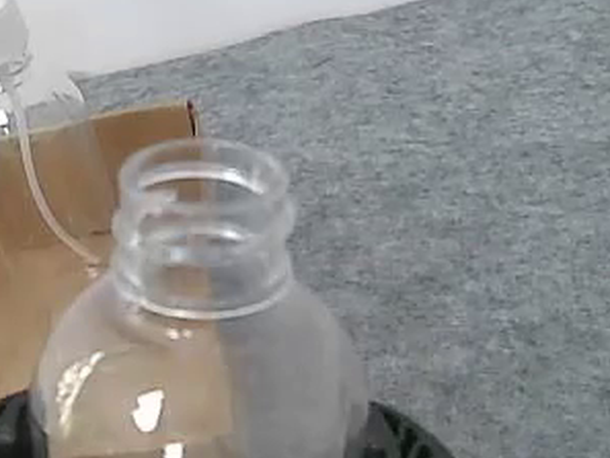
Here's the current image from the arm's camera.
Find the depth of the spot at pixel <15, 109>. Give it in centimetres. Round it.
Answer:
roughly 27cm
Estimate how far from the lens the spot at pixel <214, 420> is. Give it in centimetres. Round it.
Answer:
roughly 11cm
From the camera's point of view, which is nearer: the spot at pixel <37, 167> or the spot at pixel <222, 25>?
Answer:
the spot at pixel <37, 167>
